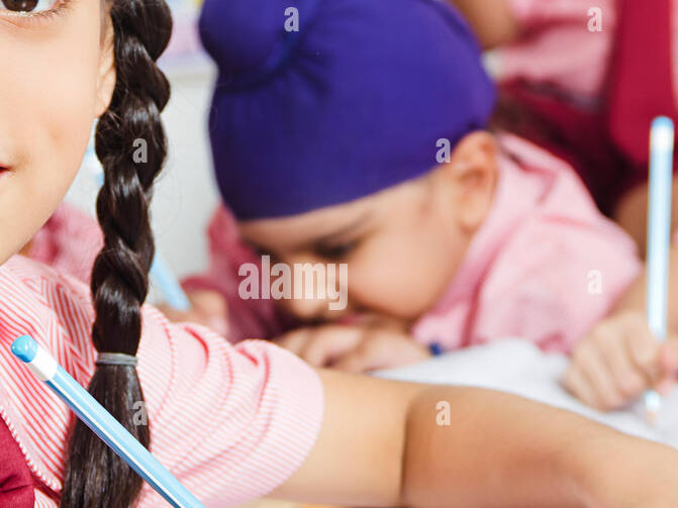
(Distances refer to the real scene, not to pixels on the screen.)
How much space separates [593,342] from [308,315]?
13.3 inches

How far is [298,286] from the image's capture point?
1241 millimetres

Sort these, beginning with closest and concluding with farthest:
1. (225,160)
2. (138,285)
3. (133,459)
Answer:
(133,459) → (138,285) → (225,160)

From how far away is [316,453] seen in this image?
75 cm

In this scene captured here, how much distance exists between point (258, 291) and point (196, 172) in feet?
1.07

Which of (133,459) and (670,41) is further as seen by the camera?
(670,41)

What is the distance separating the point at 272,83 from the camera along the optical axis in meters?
1.17

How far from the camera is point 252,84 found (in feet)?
3.87

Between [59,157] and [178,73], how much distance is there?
1.10 m

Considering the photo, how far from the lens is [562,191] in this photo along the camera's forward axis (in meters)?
1.34

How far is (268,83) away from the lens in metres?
1.17

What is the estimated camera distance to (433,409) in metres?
0.78

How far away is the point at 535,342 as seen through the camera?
1278mm

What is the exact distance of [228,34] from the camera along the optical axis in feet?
3.77

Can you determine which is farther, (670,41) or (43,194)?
(670,41)

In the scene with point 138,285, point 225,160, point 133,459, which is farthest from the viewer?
point 225,160

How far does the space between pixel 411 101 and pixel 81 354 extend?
22.3 inches

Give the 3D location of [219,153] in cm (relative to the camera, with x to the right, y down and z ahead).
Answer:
(-11, -9, 120)

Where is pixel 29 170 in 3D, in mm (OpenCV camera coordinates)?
(-139, -38, 571)

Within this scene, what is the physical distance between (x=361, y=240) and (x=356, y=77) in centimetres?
16

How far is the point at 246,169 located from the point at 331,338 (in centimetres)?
18

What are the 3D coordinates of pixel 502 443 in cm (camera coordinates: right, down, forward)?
(9, 11, 72)

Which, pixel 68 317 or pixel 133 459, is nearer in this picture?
pixel 133 459
